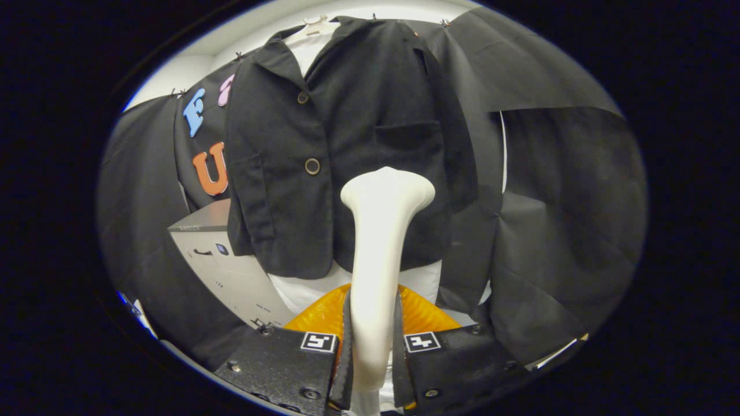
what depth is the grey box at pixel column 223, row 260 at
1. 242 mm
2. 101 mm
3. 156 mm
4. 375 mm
4

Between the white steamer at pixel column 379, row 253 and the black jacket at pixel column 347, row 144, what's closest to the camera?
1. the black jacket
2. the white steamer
2

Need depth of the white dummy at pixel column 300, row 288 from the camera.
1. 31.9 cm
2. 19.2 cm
1

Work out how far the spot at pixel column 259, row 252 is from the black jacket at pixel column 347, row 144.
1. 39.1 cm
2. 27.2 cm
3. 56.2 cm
2

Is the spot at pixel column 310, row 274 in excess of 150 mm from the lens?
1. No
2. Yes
2

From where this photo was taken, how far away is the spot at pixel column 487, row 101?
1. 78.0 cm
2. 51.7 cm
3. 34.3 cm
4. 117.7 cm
2

